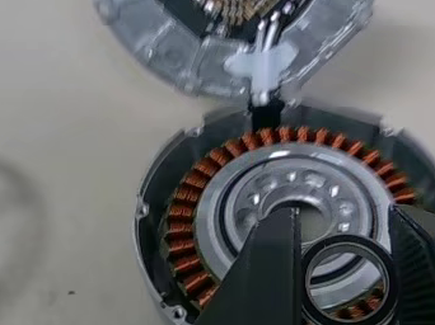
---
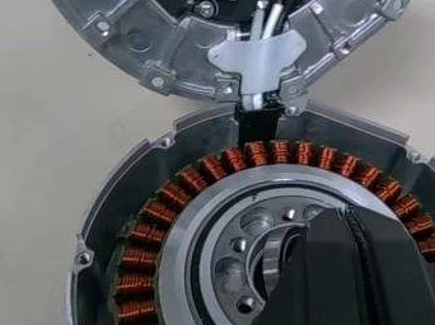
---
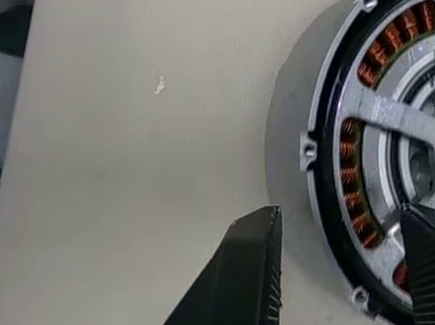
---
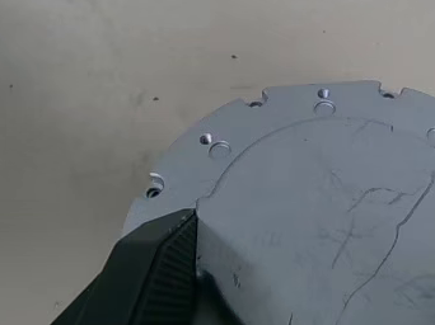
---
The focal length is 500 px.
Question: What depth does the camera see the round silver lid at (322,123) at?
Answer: 106 mm

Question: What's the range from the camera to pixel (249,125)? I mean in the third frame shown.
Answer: 129 mm

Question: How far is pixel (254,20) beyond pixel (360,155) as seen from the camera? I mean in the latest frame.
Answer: 91 mm

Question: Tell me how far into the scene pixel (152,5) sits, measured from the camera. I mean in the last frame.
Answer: 205 mm

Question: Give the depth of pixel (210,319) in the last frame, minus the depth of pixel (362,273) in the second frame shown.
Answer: 22 mm

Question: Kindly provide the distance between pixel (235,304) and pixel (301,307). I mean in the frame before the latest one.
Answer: 74 mm

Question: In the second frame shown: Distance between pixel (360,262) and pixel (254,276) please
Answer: 40 mm

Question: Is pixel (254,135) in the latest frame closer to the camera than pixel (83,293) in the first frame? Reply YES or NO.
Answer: YES

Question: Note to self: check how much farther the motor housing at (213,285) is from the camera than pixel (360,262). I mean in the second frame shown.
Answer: 35 mm

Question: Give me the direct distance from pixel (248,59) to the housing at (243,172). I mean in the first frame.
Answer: 38 mm

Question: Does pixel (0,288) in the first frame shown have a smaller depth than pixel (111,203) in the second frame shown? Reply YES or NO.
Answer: NO

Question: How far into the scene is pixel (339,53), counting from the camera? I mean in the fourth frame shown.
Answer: 175 mm

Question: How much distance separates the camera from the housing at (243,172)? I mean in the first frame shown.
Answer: 157 mm

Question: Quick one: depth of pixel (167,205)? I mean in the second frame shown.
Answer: 119 mm

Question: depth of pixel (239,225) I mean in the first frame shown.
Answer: 146 mm

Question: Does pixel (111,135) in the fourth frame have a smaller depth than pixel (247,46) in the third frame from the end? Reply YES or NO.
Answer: NO

